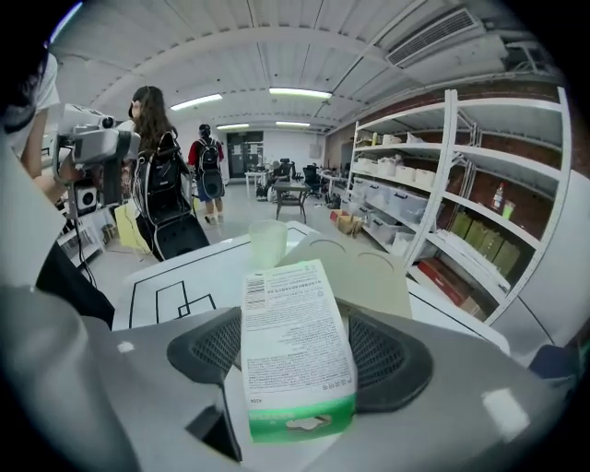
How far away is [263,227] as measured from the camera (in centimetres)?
29.3

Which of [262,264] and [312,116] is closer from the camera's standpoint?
[262,264]

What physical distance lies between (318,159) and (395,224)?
5.24 m

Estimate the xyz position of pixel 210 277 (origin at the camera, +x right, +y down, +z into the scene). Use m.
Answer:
(-0.182, 0.086, 0.271)

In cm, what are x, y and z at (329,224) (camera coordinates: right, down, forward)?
(68.3, -27.0, 264.8)

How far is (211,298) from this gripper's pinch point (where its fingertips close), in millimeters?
203

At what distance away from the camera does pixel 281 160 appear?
4.23 meters

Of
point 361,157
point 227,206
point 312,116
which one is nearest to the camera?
point 361,157

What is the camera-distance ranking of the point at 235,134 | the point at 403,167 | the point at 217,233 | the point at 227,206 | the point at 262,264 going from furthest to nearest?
the point at 235,134 → the point at 227,206 → the point at 217,233 → the point at 403,167 → the point at 262,264

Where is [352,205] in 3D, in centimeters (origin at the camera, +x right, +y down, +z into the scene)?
(106.9, -61.1, 241.3)

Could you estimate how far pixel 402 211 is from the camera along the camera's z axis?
1351 mm

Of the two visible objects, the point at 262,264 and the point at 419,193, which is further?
the point at 419,193

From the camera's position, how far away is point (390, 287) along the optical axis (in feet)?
0.71

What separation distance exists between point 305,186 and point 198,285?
2.29m

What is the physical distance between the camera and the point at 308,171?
435.8cm

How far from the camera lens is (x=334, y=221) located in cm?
277.0

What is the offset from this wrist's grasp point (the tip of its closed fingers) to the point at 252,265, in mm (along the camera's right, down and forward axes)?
(-93, 10, 214)

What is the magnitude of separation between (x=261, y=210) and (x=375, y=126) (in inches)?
109.10

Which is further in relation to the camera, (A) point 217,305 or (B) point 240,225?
(B) point 240,225

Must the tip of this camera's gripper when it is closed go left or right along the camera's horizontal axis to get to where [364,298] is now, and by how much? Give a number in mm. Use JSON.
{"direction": "right", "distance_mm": 118}

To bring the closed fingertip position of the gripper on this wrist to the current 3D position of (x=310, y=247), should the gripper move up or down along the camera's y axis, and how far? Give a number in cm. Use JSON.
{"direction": "up", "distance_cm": 3.3}

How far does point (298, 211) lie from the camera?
3085 millimetres

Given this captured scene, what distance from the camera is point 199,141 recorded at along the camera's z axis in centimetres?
163.0

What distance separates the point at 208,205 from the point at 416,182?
296.5 centimetres

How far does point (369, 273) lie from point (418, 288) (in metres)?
0.18

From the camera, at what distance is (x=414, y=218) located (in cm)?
121.5

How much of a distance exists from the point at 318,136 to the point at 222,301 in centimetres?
706.2
